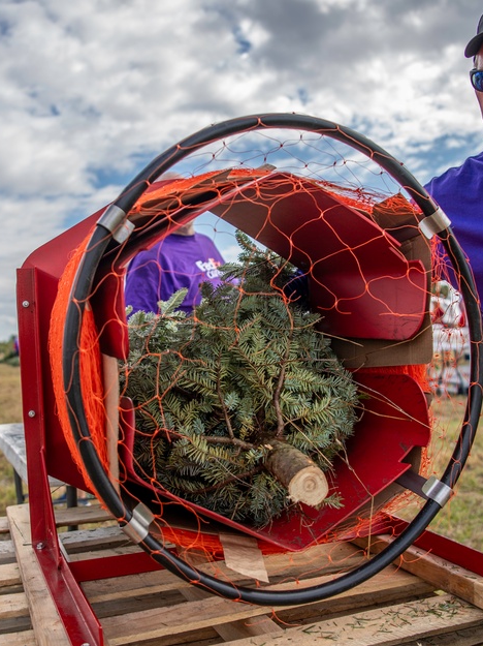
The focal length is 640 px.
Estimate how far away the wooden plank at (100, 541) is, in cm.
227.7
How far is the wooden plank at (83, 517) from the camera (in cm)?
236.6
